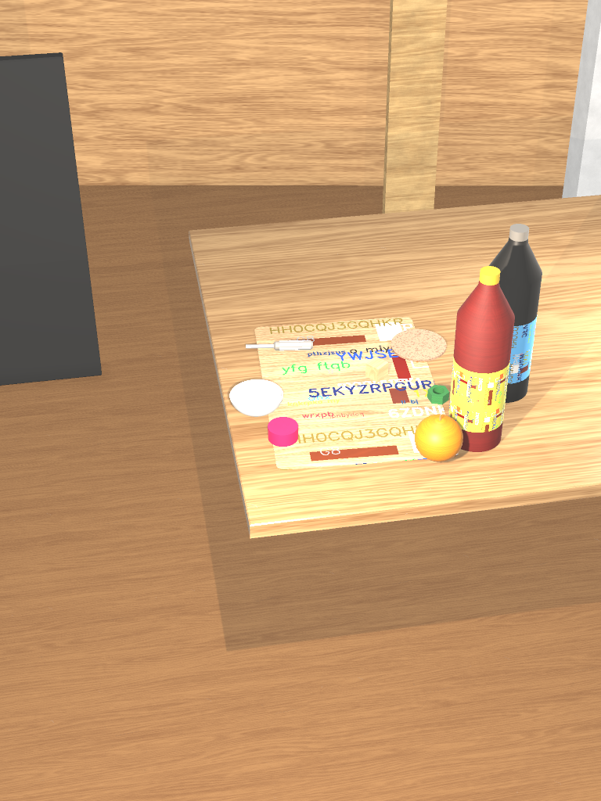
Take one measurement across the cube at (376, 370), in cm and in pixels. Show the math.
True size ≈ 4.4 cm
Endpoints: (376, 357), (376, 382)
Size in the image = 382 − 357 = 25 px
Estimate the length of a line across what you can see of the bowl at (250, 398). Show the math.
True size ≈ 8.9 cm
Endpoints: (230, 398), (282, 398)
Size in the image = 282 − 230 = 52 px
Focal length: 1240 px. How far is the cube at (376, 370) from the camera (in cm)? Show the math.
Distance from the camera = focal length × true size ÷ size in the image = 1240 × 4.4 ÷ 25 = 218.2 cm
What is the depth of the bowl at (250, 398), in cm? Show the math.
Distance from the camera = focal length × true size ÷ size in the image = 1240 × 8.9 ÷ 52 = 212.2 cm
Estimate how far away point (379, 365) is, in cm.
214.5
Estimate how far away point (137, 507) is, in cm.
326.6
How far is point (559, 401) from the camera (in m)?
2.11
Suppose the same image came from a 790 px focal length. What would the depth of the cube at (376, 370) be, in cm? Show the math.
Distance from the camera = focal length × true size ÷ size in the image = 790 × 4.4 ÷ 25 = 139.0 cm
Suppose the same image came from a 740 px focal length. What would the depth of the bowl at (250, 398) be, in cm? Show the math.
Distance from the camera = focal length × true size ÷ size in the image = 740 × 8.9 ÷ 52 = 126.7 cm
